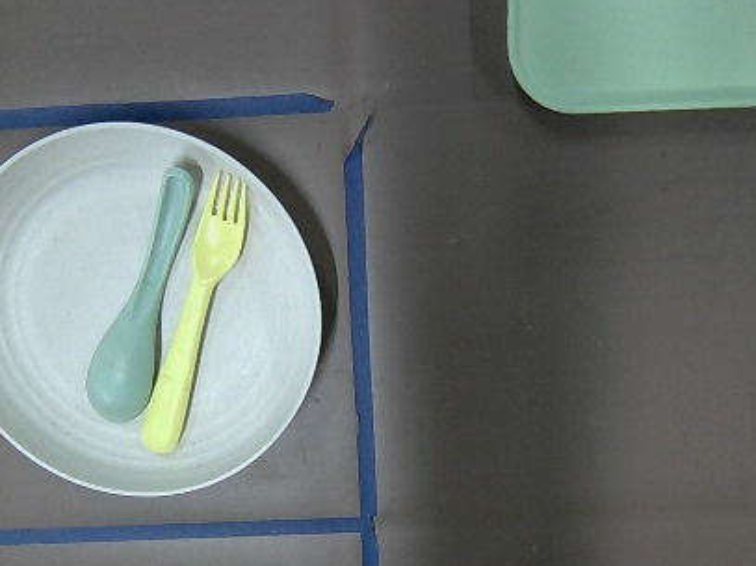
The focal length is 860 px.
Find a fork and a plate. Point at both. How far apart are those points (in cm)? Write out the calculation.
Fork: pixel (218, 242), depth ≈ 46.2 cm
Plate: pixel (52, 236), depth ≈ 47.2 cm
Difference across the image ≈ 9.3 cm
Depth difference = 47.2 - 46.2 = 1.0 cm
Straight-line distance = sqrt(difference across the image^2 + depth difference^2) = sqrt(9.3^2 + 1.0^2) = 9.4 cm
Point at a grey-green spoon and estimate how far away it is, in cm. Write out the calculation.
Location: (119, 381)
Edge pixels: (109, 420), (172, 168)
Apparent size = sqrt((172 - 109)^2 + (420 - 168)^2) = 260 px
Physical size ≈ 14.7 cm
Distance = focal length * physical size / apparent size = 860 * 14.7 / 260 = 48.6 cm
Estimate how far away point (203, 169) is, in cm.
45.9
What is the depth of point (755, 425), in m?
0.490
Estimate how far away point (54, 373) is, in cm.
49.3
